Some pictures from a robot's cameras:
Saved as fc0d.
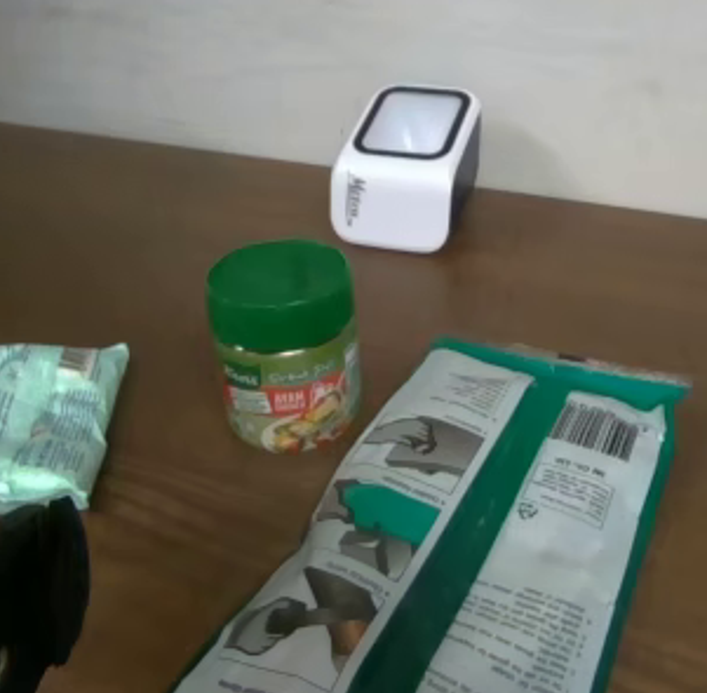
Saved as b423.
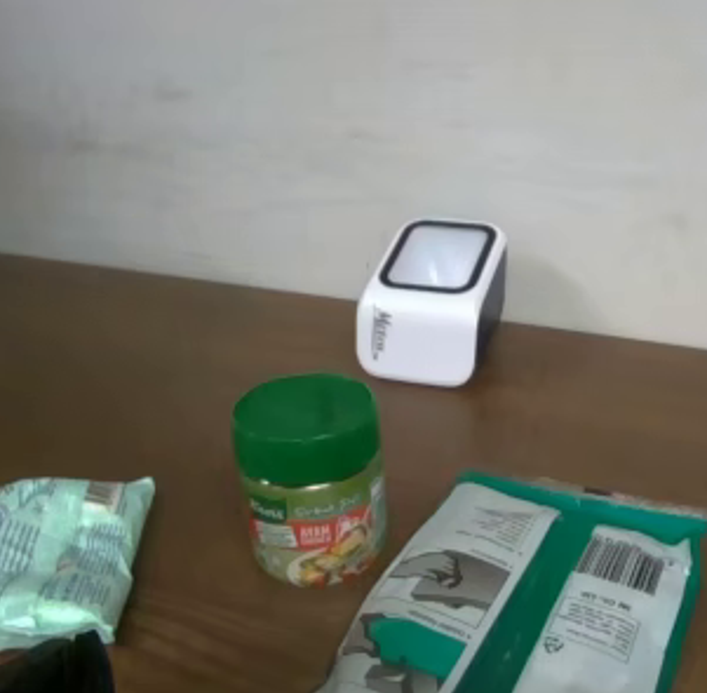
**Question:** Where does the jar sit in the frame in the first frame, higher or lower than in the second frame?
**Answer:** higher

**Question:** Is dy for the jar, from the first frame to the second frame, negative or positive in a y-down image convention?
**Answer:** positive

